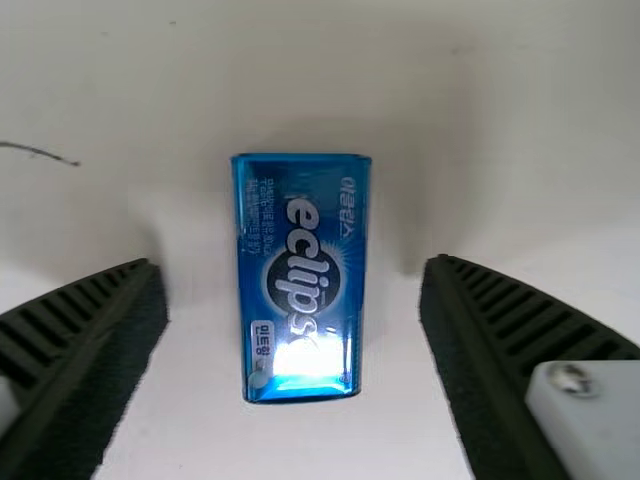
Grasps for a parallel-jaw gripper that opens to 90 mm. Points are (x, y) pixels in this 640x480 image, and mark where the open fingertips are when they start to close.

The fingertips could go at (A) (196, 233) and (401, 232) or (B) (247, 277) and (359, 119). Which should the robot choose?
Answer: A

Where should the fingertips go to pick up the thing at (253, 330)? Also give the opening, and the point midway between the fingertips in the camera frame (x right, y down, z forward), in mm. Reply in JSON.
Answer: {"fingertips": [[203, 276], [393, 270]], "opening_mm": 60, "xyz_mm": [-6, 13, 124]}

